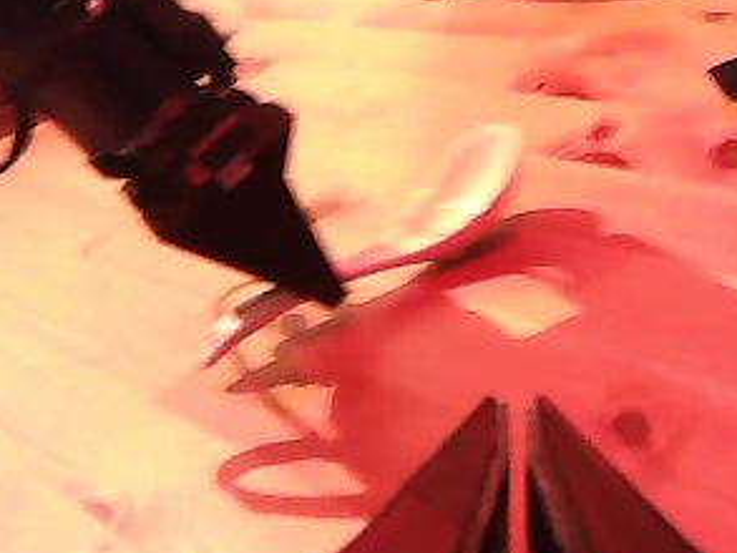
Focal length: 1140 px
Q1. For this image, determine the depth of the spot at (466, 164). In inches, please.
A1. Maybe 19.9in.

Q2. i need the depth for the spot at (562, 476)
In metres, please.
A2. The spot at (562, 476) sits about 0.109m away.

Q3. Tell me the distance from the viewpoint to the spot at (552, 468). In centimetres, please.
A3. Roughly 11.2cm.

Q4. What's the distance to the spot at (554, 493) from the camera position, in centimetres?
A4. 10.5cm from the camera.

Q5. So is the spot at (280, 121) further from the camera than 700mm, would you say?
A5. no

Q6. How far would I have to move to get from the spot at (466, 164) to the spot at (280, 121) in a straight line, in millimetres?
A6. Approximately 133mm.

